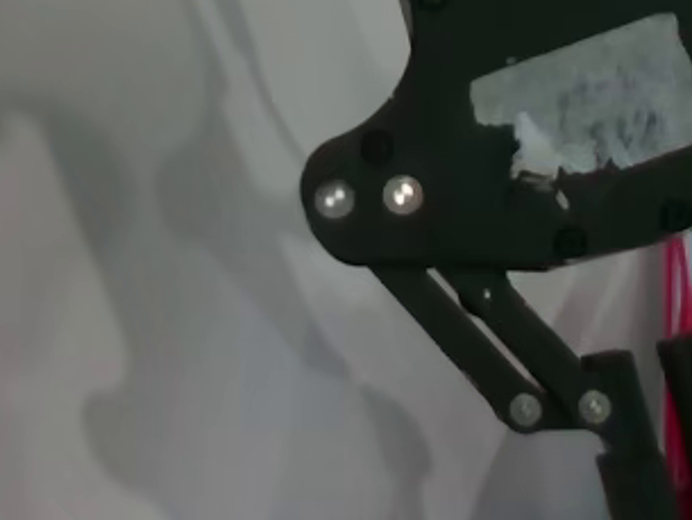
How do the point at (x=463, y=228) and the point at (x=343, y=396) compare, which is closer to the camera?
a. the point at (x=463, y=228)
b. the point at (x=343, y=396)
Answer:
a.
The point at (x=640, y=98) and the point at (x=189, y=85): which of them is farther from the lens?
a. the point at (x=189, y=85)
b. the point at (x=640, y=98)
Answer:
a.
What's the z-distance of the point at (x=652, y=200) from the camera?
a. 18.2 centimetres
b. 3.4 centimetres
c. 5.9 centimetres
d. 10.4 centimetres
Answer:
a.
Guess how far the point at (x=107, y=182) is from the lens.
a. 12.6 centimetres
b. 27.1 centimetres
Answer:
b.
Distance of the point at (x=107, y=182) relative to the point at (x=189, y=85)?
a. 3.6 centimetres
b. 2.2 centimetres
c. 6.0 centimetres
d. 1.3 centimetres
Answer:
a.
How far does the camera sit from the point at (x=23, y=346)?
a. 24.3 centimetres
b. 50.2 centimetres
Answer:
a.
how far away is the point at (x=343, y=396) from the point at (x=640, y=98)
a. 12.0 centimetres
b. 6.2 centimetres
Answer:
a.
